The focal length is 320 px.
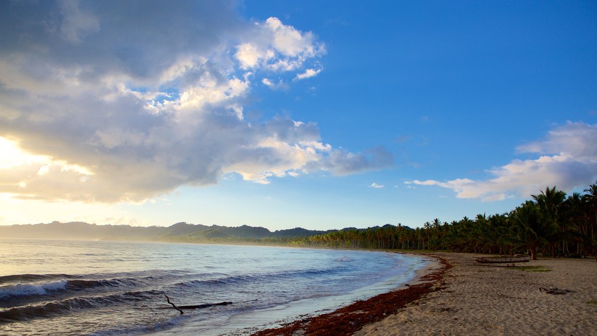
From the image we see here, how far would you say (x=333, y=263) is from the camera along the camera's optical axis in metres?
59.7

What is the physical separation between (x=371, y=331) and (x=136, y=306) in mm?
13207

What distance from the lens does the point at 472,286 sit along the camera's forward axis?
19.9m

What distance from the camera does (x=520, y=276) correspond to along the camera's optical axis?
2506 cm

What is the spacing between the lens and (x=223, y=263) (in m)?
53.8

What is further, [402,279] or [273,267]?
[273,267]

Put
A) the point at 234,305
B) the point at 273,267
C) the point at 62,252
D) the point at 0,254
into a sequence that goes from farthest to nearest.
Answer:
the point at 62,252 → the point at 0,254 → the point at 273,267 → the point at 234,305

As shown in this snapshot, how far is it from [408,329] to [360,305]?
6089 millimetres

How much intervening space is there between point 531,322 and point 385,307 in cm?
594

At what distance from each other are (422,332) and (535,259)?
165ft

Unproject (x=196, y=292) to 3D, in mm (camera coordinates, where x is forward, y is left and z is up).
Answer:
(22469, 7248, -8867)

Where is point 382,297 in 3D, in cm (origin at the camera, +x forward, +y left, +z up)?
(1842, -492, -754)

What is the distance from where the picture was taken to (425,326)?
10133 mm

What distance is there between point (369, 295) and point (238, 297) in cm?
854

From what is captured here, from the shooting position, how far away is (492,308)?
1255 centimetres

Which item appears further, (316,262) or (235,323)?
(316,262)

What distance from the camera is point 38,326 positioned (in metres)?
12.7

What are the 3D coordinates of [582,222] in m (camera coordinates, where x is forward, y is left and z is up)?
(60.12, -54.18, -10.39)

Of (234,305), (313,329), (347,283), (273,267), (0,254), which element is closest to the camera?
(313,329)

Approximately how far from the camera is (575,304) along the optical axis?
1237 cm

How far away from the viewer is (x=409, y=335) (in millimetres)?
9164

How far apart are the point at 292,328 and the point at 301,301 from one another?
795cm

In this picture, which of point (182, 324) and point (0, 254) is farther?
point (0, 254)
